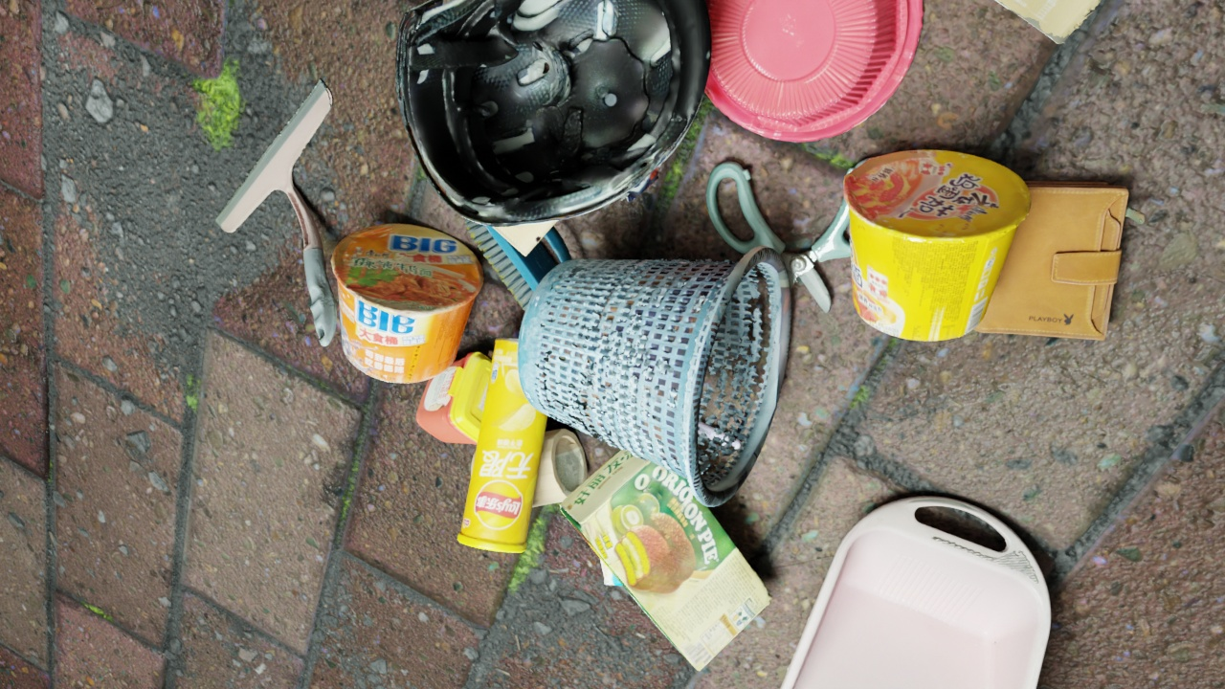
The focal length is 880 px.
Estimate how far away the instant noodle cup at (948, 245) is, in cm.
70.9
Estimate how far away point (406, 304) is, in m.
0.86
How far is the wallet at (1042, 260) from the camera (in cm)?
72.8
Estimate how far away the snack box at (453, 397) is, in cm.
96.3
